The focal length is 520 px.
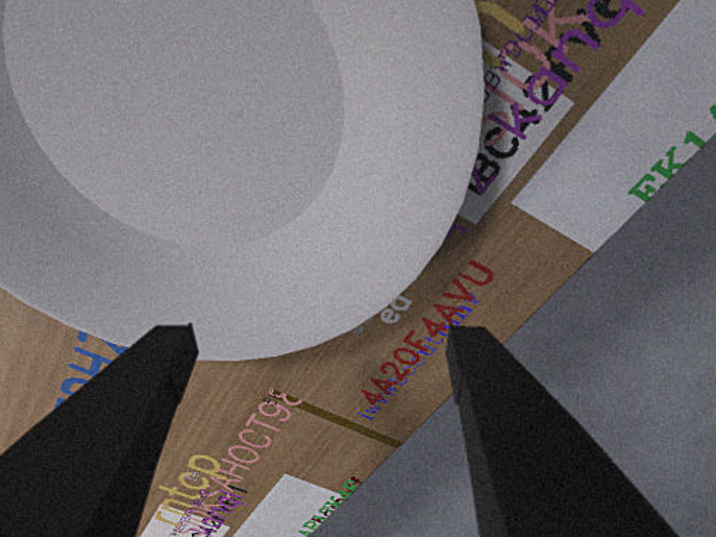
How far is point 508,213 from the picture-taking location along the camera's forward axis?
0.19m

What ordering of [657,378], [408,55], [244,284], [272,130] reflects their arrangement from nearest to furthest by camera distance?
[408,55] → [272,130] → [244,284] → [657,378]

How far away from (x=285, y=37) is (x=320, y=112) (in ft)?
0.08

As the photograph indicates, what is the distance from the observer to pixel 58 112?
178 mm

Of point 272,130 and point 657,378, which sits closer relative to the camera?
point 272,130

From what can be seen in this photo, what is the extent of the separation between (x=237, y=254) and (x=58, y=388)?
136mm

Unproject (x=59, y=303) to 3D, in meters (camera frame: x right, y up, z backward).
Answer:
(-0.114, -0.014, -0.200)

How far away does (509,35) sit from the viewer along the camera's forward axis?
0.16 metres

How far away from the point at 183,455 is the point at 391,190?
0.20 meters

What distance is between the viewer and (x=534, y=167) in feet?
0.60

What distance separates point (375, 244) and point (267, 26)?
0.252 feet

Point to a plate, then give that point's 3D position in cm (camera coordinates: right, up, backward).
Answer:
(196, 133), at (-5.5, 4.6, -17.9)

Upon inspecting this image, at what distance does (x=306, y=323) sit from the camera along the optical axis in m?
0.20

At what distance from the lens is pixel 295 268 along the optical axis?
0.20m

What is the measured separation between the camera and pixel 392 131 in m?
0.17

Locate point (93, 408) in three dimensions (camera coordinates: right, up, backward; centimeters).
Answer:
(-5.3, -2.8, -10.4)

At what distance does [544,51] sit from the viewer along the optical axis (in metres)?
0.16

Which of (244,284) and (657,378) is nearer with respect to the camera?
(244,284)
